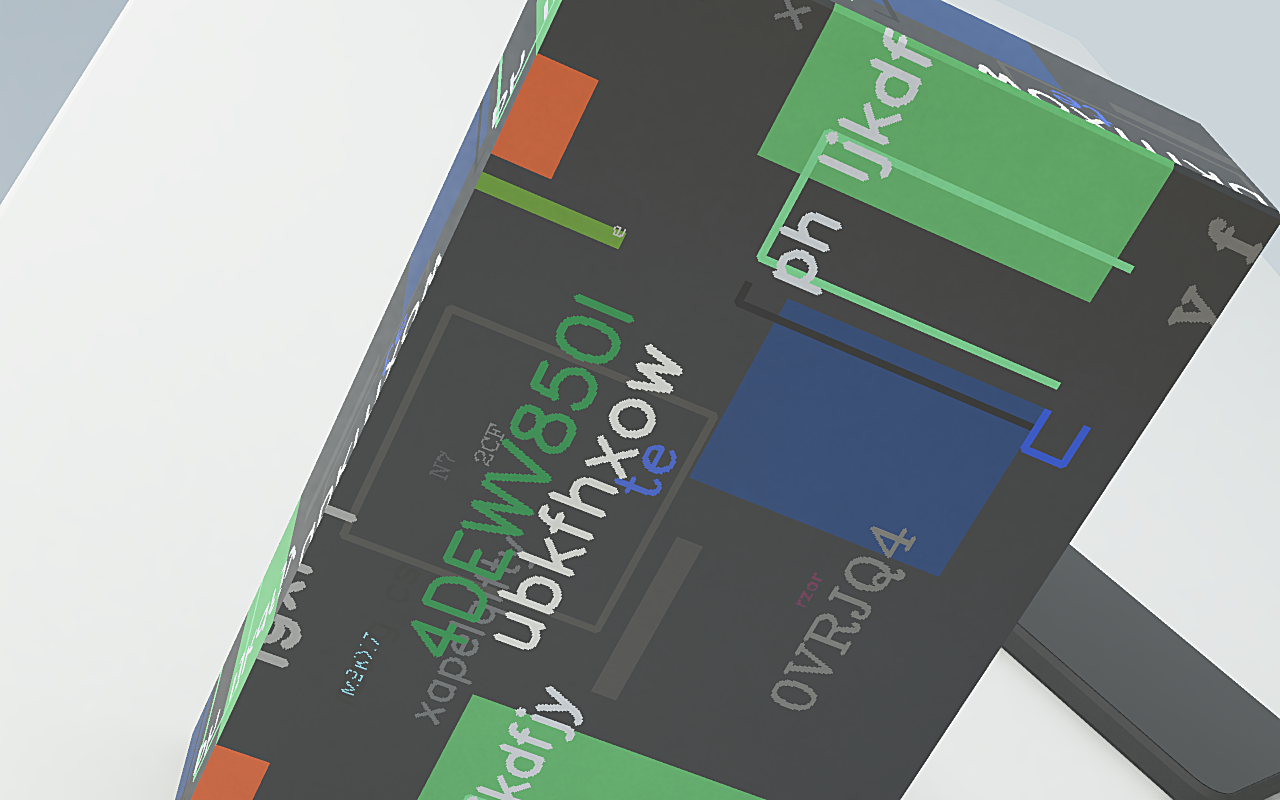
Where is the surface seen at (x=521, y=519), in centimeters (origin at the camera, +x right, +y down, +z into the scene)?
(-1.7, 1.7, 27.8)

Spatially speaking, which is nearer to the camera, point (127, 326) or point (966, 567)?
point (966, 567)

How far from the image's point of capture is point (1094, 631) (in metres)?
0.525

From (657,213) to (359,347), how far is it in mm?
245

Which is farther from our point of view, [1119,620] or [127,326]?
[1119,620]

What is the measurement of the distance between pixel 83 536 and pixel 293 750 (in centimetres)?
9.8

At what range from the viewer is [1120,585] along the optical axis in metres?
0.583

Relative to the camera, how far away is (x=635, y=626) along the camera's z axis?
287mm

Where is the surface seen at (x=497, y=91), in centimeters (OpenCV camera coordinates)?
(-2.0, -4.3, 27.3)

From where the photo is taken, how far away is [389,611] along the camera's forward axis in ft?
0.931

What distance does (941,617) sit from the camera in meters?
0.288

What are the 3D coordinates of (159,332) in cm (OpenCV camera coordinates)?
(-11.1, -1.6, 45.2)

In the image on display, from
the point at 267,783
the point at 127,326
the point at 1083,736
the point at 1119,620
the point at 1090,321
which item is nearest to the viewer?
the point at 1090,321

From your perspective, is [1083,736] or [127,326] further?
[1083,736]

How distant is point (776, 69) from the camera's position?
249 millimetres

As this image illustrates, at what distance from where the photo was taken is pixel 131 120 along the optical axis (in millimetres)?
547

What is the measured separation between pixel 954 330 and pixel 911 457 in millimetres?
20

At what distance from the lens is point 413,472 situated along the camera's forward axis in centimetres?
27.4

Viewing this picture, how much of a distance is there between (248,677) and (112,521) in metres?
0.105

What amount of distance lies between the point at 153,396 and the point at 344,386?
0.056 metres

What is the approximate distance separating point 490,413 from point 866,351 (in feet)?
0.171

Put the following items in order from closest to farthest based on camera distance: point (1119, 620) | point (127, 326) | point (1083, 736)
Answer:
point (127, 326) → point (1083, 736) → point (1119, 620)

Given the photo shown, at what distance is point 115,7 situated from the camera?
331.8 centimetres
